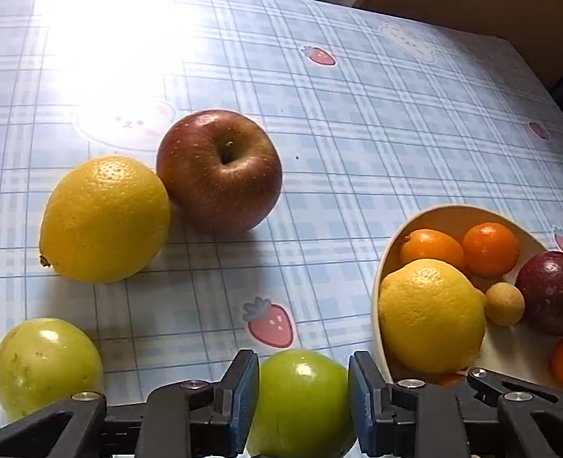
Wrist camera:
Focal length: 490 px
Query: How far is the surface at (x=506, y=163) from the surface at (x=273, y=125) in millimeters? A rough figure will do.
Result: 229
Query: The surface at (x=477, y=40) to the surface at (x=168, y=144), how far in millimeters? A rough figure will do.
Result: 496
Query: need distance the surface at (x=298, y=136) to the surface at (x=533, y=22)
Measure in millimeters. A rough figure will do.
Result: 471
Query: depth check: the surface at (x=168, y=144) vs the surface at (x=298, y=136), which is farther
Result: surface at (x=298, y=136)
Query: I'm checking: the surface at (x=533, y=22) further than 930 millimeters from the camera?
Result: no
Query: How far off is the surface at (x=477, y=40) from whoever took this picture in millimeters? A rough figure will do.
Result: 561
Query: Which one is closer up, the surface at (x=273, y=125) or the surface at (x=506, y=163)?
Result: surface at (x=273, y=125)
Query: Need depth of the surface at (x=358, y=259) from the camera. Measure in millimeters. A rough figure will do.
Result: 290
